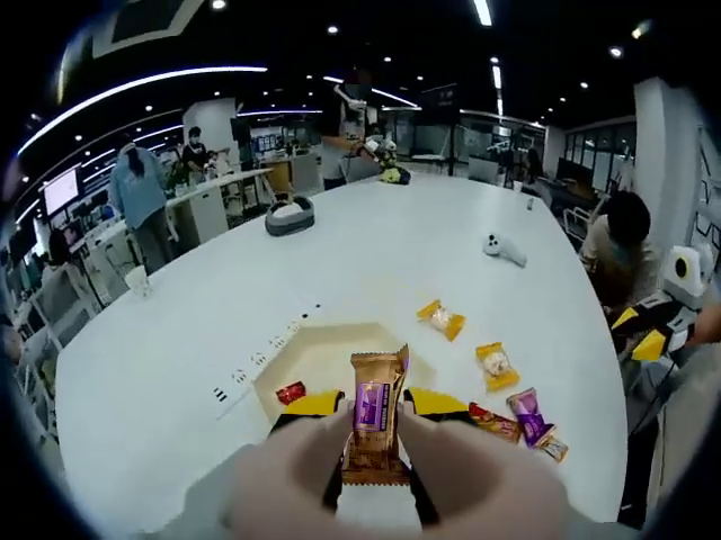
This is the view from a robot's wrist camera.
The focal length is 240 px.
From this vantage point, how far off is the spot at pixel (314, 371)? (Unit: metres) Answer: Looks like 0.296 m.
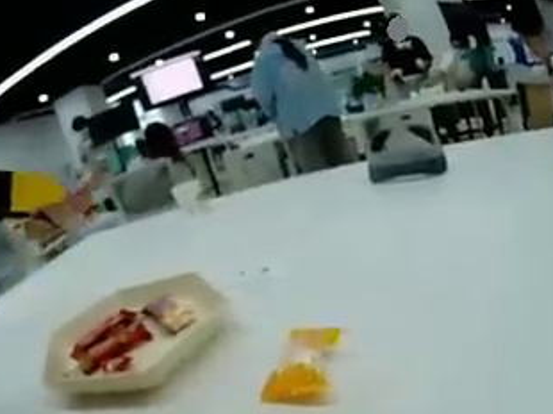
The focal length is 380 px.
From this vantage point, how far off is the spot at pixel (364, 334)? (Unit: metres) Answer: Looks like 0.297 m.
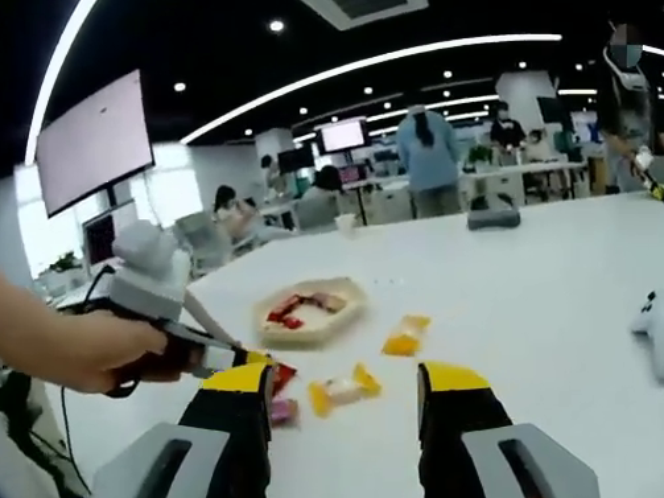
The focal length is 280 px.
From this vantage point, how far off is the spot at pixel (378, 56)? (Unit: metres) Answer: Looks like 3.078 m.
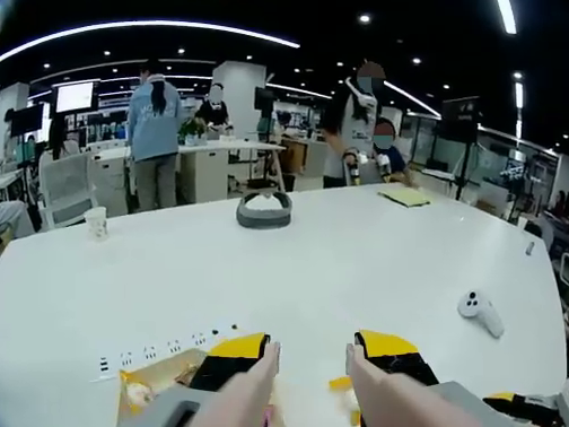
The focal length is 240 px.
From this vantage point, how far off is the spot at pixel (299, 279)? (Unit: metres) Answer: Looks like 0.484 m.
